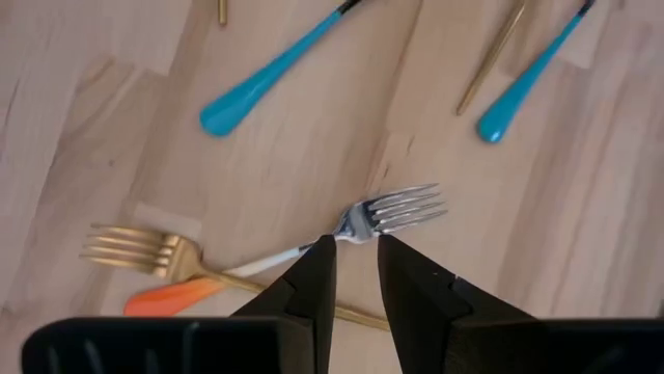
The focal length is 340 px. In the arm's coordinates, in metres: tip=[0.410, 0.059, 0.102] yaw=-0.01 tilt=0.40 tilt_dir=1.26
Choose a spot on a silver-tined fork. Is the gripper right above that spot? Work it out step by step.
Silver-tined fork: pixel (407, 207)
Where the gripper would land: (326, 221)
Gap right in the image ≈ 0.055 m
Gap up in the image ≈ 0.009 m
Image right, in the arm's axes = (cos(yaw), sin(yaw)) = (cos(-0.01), sin(-0.01)) = (1.000, -0.010)
Image up, in the arm's axes = (-sin(yaw), cos(yaw)) = (0.010, 1.000)
Move = gap right · image right + gap up · image up = 0.055 · (1.000, -0.010) + 0.009 · (0.010, 1.000) = (0.055, 0.008) m
Target = tip + move = (0.410, 0.059) + (0.055, 0.008) = (0.465, 0.067) m
Distance to move = √(0.055² + 0.008²) = 0.056 m
Lined up (within 0.02 m)? 0.056 ≥ 0.02, so no
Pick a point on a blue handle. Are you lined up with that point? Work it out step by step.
Blue handle: pixel (226, 110)
Where the gripper would land: (326, 221)
Gap right in the image ≈ -0.062 m
Gap up in the image ≈ 0.068 m
Image right, in the arm's axes = (cos(yaw), sin(yaw)) = (cos(-0.01), sin(-0.01)) = (1.000, -0.010)
Image up, in the arm's axes = (-sin(yaw), cos(yaw)) = (0.010, 1.000)
Move = gap right · image right + gap up · image up = -0.062 · (1.000, -0.010) + 0.068 · (0.010, 1.000) = (-0.061, 0.069) m
Target = tip + move = (0.410, 0.059) + (-0.061, 0.069) = (0.349, 0.128) m
Distance to move = √((-0.061)² + 0.069²) = 0.092 m
Lined up (within 0.02 m)? 0.092 ≥ 0.02, so no
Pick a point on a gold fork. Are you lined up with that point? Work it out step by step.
Gold fork: pixel (160, 254)
Where the gripper would land: (326, 221)
Gap right in the image ≈ -0.101 m
Gap up in the image ≈ -0.019 m
Image right, in the arm's axes = (cos(yaw), sin(yaw)) = (cos(-0.01), sin(-0.01)) = (1.000, -0.010)
Image up, in the arm's axes = (-sin(yaw), cos(yaw)) = (0.010, 1.000)
Move = gap right · image right + gap up · image up = -0.101 · (1.000, -0.010) + (-0.019) · (0.010, 1.000) = (-0.101, -0.018) m
Target = tip + move = (0.410, 0.059) + (-0.101, -0.018) = (0.309, 0.041) m
Distance to move = √((-0.101)² + (-0.018)²) = 0.103 m
Lined up (within 0.02 m)? 0.103 ≥ 0.02, so no
